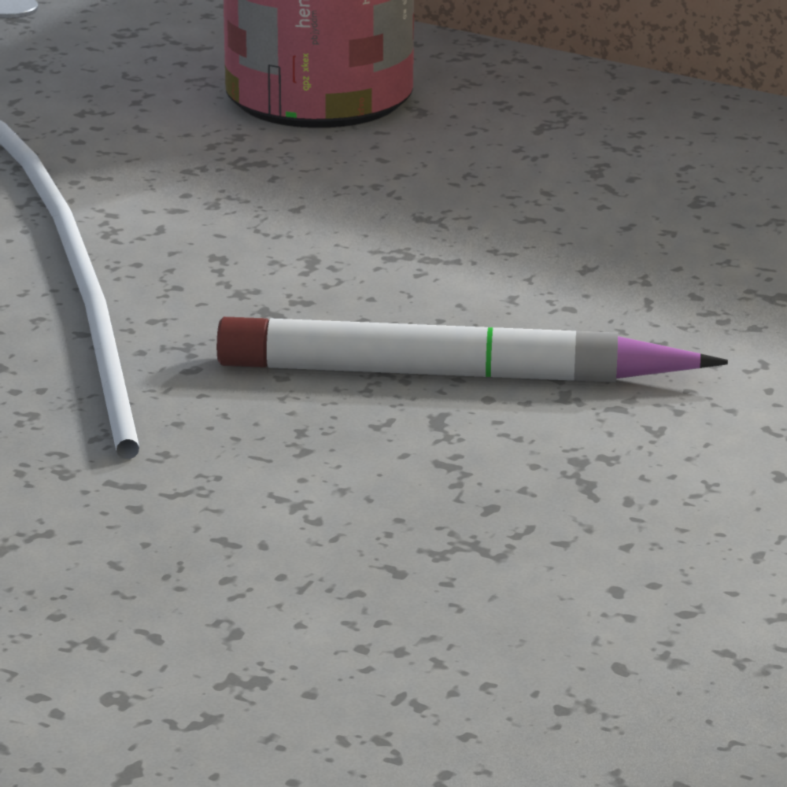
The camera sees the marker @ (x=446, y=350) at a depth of 71.9cm.
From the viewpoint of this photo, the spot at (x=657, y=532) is 65.0cm away.
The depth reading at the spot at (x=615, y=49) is 95.5cm.
